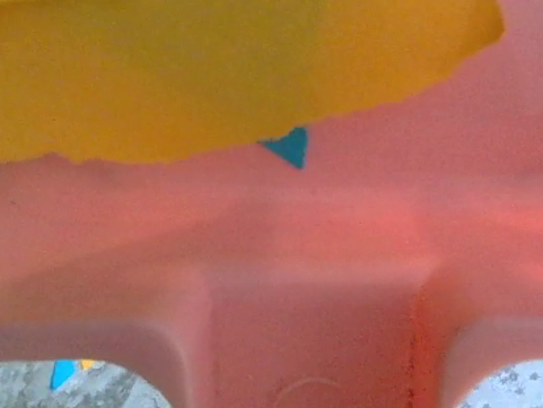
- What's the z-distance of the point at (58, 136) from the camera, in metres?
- roughly 0.071 m
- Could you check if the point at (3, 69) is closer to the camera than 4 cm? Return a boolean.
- false
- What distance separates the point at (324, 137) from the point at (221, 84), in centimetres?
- roughly 1.6 cm
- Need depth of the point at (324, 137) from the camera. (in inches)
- roughly 2.9 in
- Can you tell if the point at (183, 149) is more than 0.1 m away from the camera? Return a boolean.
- false
